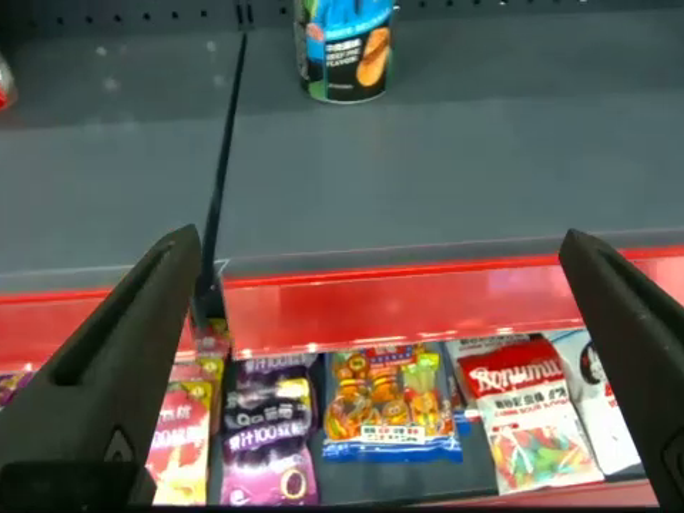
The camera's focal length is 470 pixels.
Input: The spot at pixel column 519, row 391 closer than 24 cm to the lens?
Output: no
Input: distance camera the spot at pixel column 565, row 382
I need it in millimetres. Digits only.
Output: 564
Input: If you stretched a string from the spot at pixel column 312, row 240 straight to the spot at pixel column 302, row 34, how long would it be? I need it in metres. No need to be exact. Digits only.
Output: 0.16
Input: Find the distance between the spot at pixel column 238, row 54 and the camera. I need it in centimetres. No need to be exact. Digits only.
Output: 38
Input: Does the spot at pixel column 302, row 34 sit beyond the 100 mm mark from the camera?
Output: yes
